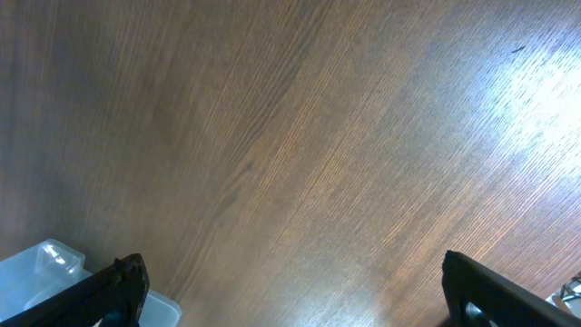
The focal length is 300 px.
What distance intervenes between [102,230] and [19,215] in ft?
0.458

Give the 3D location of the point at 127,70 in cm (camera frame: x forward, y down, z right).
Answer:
(33.9, -10.6, -18.6)

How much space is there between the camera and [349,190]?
33.9cm

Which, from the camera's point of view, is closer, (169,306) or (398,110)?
(398,110)

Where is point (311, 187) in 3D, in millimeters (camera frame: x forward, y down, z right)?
(345, 29, 28)

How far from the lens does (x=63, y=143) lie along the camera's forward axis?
38.6cm

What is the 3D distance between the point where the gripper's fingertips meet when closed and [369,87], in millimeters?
248

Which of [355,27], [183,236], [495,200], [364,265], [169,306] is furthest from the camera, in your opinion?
[169,306]

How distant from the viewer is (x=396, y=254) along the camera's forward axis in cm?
35.4

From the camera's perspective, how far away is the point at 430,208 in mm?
329

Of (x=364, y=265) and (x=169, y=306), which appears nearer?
(x=364, y=265)

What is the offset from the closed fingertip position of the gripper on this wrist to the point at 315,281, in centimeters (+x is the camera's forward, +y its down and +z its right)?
(29.1, 12.1, 3.6)

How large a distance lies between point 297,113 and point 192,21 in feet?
0.485

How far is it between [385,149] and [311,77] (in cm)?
11.0

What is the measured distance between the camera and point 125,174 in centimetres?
38.4

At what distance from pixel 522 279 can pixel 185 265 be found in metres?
0.424

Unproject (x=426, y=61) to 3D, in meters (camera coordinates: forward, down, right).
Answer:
(0.284, -0.098, 0.134)

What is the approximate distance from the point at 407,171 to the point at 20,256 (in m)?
0.550

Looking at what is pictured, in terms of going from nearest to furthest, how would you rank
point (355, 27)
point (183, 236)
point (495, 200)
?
point (355, 27) → point (495, 200) → point (183, 236)

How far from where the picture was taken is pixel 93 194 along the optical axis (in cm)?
40.5

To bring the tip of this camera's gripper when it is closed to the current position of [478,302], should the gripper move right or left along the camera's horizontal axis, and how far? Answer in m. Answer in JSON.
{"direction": "right", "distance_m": 0.048}

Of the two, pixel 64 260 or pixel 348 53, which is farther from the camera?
pixel 64 260

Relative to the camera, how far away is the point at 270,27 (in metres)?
0.298

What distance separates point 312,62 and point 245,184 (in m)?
0.162

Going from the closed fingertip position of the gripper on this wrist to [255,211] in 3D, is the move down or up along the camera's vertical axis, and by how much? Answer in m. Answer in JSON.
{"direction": "down", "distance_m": 0.026}

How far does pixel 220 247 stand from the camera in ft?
1.297

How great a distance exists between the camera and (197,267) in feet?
1.358
